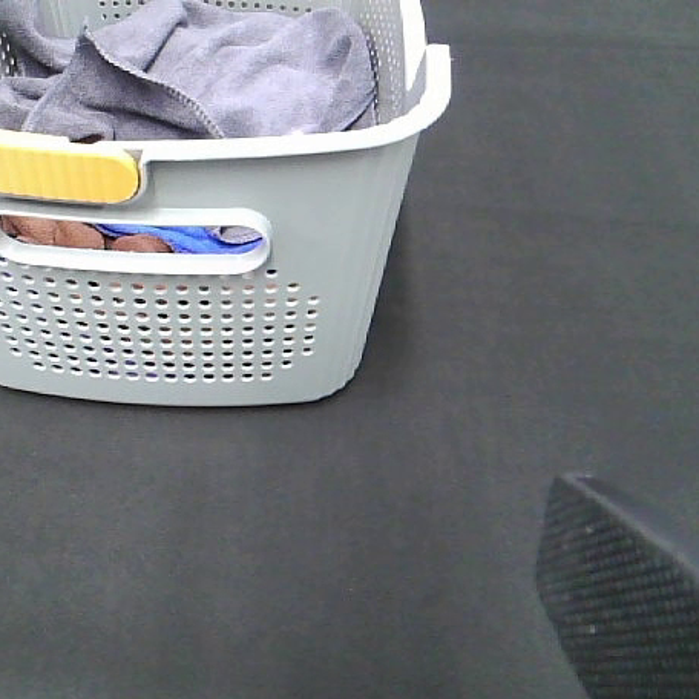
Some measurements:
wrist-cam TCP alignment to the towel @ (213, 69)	1 cm to the left; 6 cm up
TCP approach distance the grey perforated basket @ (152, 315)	24 cm
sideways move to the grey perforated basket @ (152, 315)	4 cm to the left
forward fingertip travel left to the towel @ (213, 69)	44 cm
